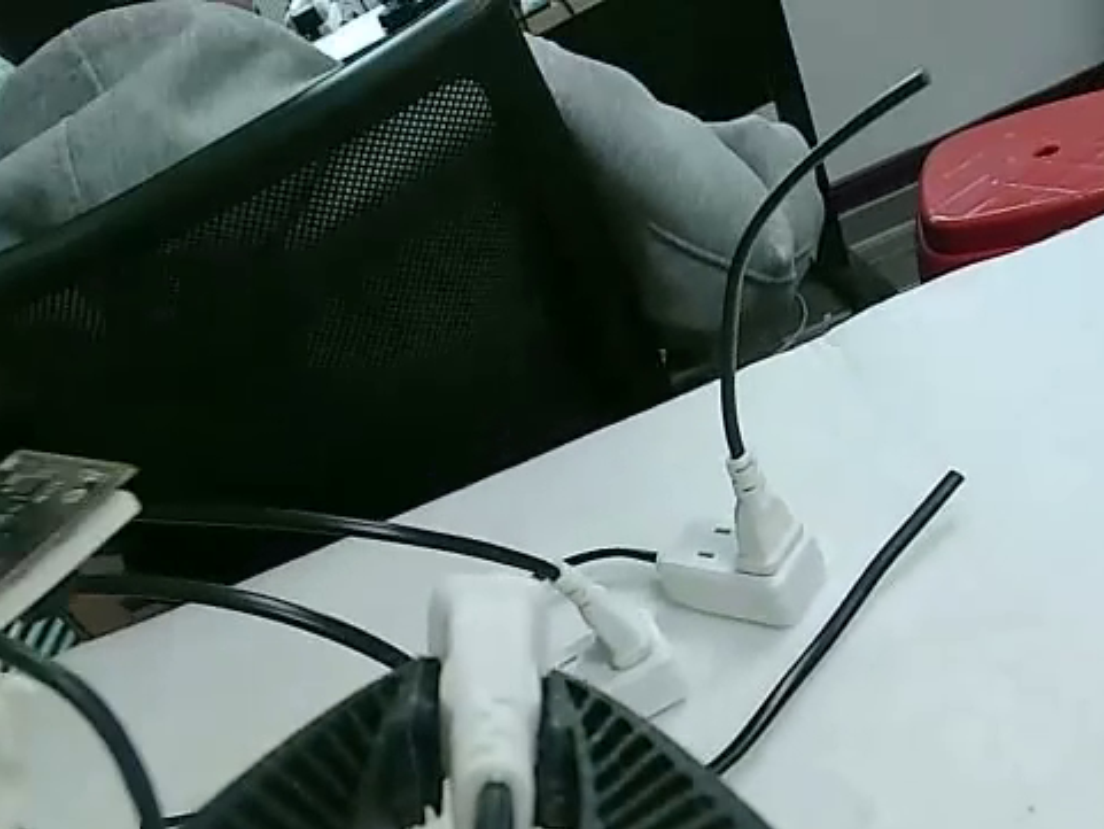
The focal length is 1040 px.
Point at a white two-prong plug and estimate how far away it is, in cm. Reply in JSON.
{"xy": [756, 568], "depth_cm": 32.7}
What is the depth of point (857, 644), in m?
0.32
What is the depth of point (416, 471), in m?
0.68
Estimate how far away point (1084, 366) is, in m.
0.36
